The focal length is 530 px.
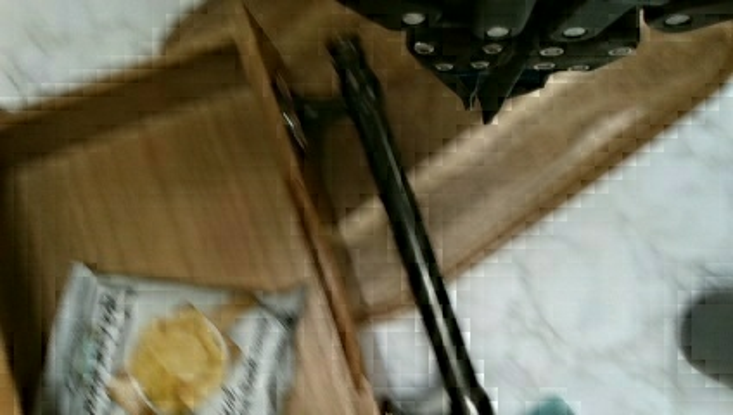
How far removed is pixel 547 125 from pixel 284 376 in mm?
269

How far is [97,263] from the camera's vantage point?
41.3 centimetres

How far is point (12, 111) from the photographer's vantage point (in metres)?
0.360

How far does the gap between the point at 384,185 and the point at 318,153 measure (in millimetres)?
95

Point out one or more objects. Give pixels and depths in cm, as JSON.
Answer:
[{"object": "black bar handle", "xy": [407, 234], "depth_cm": 34.1}]

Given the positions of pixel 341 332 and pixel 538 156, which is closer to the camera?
pixel 341 332

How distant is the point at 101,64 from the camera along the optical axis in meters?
0.475

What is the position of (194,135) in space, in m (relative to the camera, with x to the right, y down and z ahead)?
(-0.140, -0.051, 0.415)

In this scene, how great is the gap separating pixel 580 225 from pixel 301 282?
8.61 inches

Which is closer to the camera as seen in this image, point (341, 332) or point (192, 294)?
point (341, 332)

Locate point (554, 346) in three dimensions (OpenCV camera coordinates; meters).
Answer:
(0.138, 0.112, 0.413)

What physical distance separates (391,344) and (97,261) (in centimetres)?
23.6

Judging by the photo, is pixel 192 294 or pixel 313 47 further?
pixel 313 47

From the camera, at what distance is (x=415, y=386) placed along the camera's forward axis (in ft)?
1.370

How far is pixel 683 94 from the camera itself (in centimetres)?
40.8

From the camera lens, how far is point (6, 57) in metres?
0.482

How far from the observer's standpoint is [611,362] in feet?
1.346

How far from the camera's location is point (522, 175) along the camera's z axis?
0.411 meters
